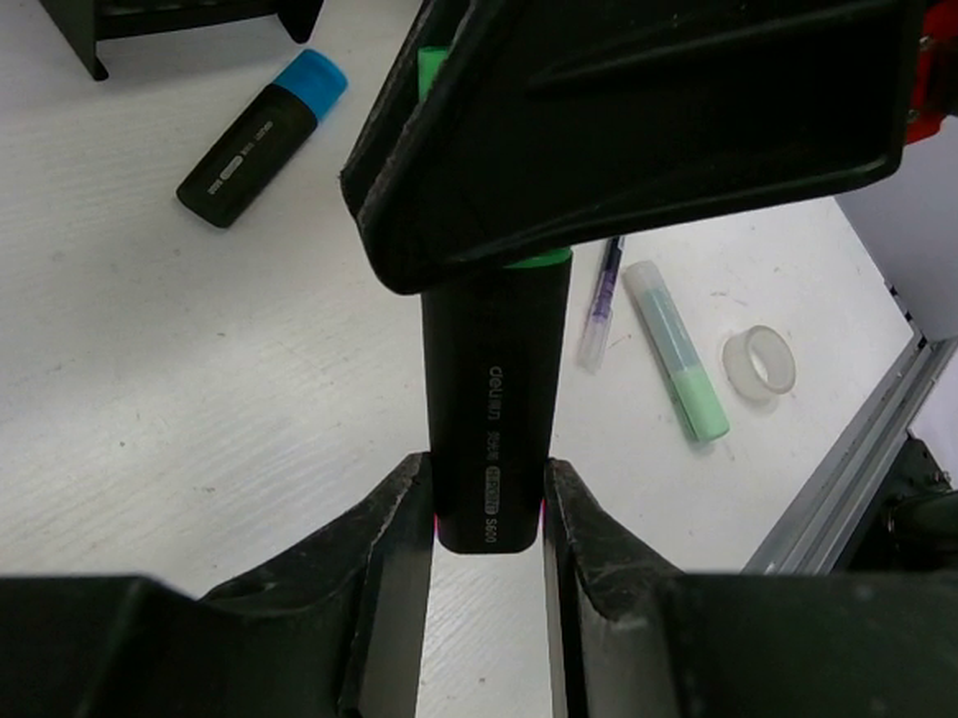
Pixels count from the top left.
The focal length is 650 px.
(1) To stack the blue-capped highlighter at x=271, y=130 on top of the green-capped black highlighter at x=495, y=324, which way across the picture must the blue-capped highlighter at x=271, y=130 be moved, left or right?
Solution: right
(2) If objects are stored in an array ordered by image column, with index 0 at the left, which gets the last index: the green highlighter at x=702, y=414 or the green-capped black highlighter at x=495, y=324?
Solution: the green highlighter
(3) To approach the green highlighter at x=702, y=414 from the side away from the blue-capped highlighter at x=271, y=130, do I come in from the right or left, in the camera view?
Solution: right
